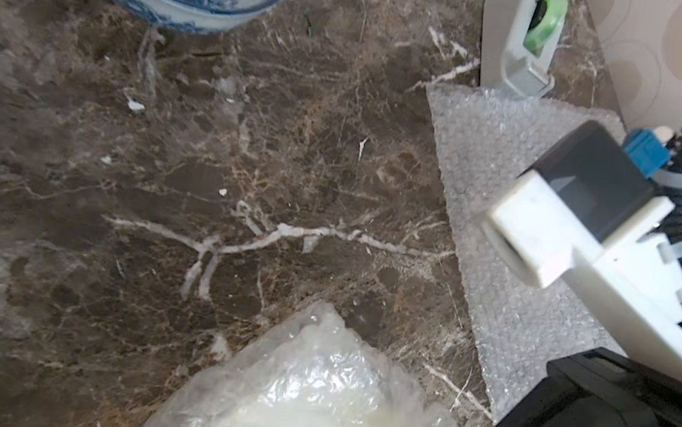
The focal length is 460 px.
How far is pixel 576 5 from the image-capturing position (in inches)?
21.61

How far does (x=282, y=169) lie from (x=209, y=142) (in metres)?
0.043

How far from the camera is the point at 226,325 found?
236mm

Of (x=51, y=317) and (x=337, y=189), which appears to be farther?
(x=337, y=189)

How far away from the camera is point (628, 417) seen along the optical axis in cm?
12.5

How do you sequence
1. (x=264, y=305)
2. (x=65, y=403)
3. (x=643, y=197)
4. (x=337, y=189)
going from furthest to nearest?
(x=337, y=189)
(x=264, y=305)
(x=65, y=403)
(x=643, y=197)

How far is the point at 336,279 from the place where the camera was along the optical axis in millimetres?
275

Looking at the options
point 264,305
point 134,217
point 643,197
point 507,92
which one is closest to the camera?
point 643,197

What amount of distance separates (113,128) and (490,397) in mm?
277

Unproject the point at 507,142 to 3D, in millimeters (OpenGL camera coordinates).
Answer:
(141, 55, -382)

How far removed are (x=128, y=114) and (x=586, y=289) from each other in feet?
0.721

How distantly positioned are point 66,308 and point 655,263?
230 mm

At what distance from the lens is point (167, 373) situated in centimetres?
21.6

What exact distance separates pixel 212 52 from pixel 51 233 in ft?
0.410

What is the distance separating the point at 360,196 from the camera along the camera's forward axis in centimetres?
30.3

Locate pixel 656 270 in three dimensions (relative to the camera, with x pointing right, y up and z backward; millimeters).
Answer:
(106, -18, -145)

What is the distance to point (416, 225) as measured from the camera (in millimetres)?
321

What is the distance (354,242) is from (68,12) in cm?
18.3

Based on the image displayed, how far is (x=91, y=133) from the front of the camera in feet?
0.754

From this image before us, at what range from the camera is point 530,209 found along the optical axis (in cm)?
14.0

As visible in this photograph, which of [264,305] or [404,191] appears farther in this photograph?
[404,191]

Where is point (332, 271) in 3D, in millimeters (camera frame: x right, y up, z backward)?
(-4, -33, -276)

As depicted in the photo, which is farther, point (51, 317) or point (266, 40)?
point (266, 40)
